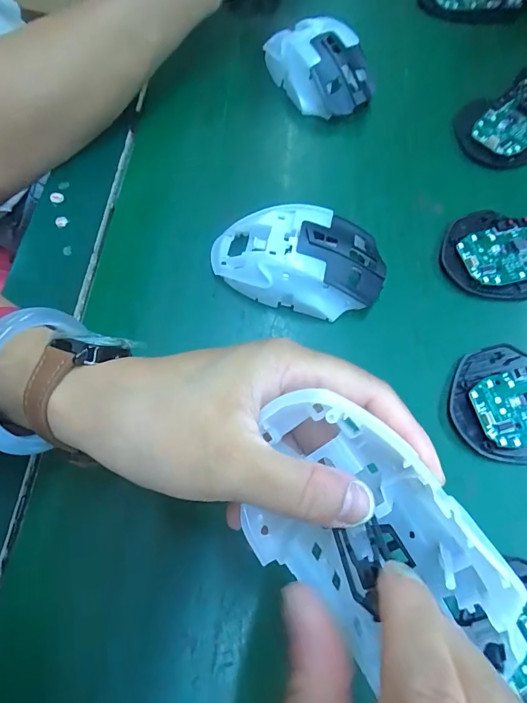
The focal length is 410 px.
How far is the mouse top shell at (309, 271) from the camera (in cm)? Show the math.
Edge pixels: (215, 240), (384, 282)
Actual size ≈ 11.6 cm
Size in pixels = sqrt((384 - 215)^2 + (282 - 240)^2) = 174 px
Depth = focal length * actual size / size in pixels = 410 * 11.6 / 174 = 27.3 cm
